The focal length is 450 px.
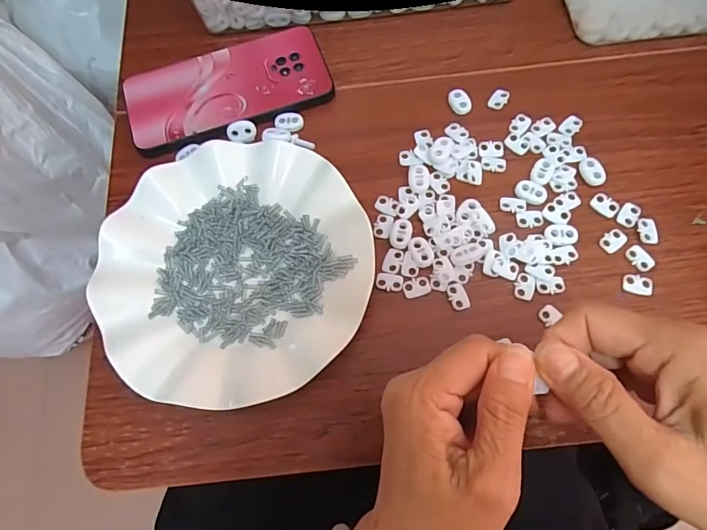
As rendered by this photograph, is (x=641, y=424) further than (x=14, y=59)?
No

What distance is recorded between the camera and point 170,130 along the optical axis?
13.97 inches

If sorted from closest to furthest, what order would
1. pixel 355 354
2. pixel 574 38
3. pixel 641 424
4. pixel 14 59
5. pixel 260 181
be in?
1. pixel 641 424
2. pixel 355 354
3. pixel 260 181
4. pixel 574 38
5. pixel 14 59

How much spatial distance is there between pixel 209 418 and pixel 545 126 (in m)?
0.33

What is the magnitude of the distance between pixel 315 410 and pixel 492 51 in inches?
12.70

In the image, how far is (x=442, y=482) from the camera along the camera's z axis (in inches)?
7.50

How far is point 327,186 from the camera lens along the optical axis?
1.056 feet

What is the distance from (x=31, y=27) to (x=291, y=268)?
669 millimetres

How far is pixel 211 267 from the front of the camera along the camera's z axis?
0.32 meters

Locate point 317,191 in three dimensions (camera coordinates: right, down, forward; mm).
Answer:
(-26, -53, 324)

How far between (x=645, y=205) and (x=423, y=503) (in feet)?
0.88

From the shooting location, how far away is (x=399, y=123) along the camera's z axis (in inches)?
14.29

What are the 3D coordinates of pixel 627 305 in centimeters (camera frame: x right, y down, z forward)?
(18.5, 2.7, 30.4)

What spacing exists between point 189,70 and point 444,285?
273 mm

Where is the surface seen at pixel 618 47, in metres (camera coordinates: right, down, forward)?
(0.222, -0.182, 0.378)

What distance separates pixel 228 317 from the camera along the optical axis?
306 mm

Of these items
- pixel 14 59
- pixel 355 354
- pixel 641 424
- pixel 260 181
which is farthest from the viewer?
pixel 14 59

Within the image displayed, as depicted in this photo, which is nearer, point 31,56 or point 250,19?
point 250,19

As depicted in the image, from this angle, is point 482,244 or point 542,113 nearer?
point 482,244

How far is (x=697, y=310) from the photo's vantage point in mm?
300

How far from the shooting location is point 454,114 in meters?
0.36

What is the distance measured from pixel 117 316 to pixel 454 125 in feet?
0.93

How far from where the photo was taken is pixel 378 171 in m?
0.35
